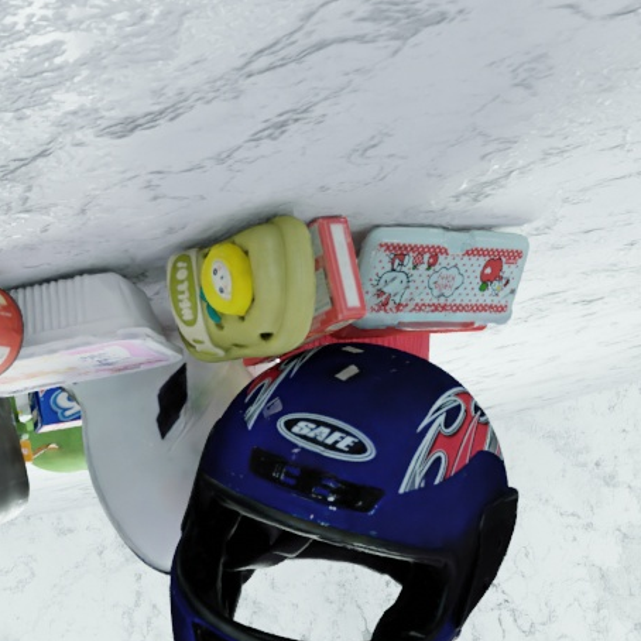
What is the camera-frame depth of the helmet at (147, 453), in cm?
118.1
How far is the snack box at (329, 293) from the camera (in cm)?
98.0
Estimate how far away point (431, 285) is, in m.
1.009
